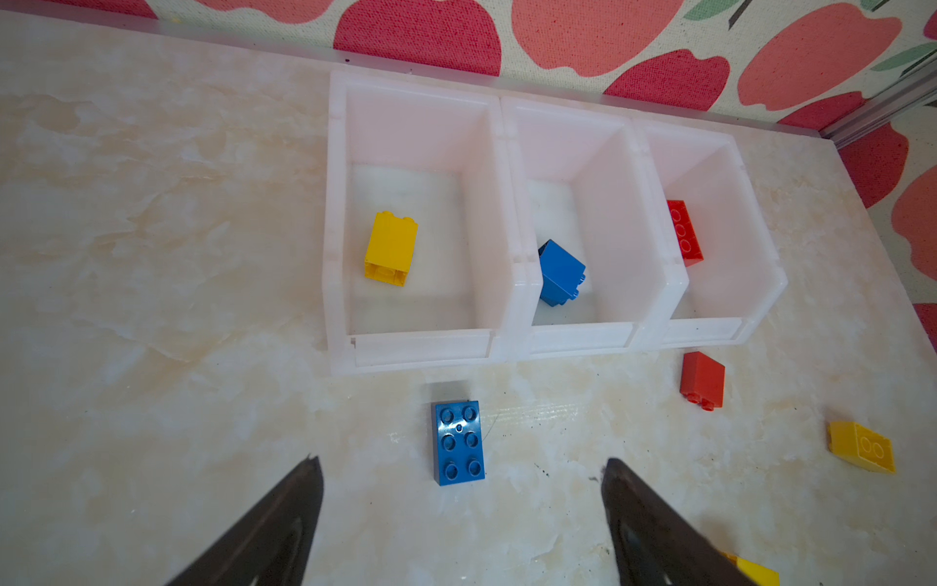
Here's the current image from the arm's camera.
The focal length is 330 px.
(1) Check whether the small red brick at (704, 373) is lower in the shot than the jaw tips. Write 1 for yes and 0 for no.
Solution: 0
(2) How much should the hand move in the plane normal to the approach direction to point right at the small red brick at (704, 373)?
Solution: right by 0.227 meters / down by 0.116 meters
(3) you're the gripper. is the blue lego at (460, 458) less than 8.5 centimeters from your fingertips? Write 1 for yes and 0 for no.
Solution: 0
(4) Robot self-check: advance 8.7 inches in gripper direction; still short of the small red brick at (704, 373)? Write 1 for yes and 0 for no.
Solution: 0
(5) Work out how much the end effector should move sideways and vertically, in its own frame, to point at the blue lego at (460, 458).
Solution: right by 0.001 meters / down by 0.110 meters
